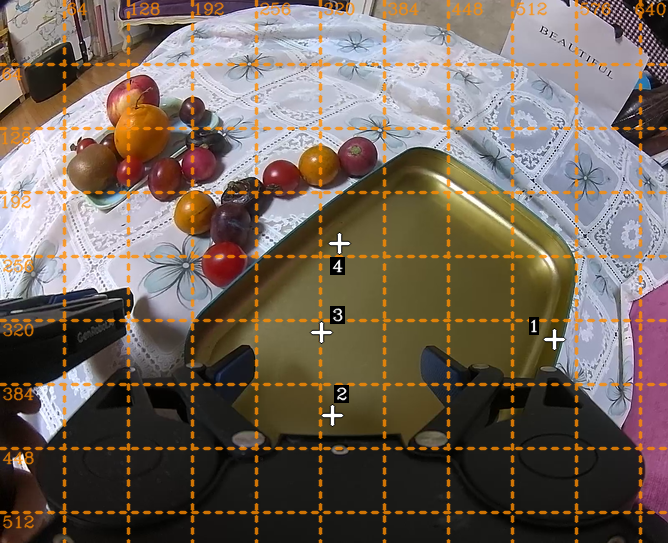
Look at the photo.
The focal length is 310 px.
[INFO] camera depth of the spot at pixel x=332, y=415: 182 millimeters.
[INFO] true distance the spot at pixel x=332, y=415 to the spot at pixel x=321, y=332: 57 millimeters.
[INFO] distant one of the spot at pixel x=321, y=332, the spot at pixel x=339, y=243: The spot at pixel x=339, y=243.
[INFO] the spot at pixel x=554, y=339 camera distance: 202 millimeters.
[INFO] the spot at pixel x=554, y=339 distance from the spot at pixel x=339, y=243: 194 millimeters.
